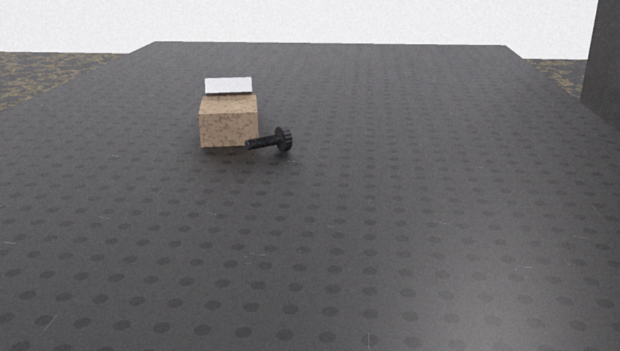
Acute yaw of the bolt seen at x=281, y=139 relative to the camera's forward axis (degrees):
60 degrees
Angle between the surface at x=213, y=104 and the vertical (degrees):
90 degrees
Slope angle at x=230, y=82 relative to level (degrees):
63 degrees
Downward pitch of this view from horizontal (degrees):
22 degrees
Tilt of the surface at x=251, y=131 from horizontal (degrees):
90 degrees
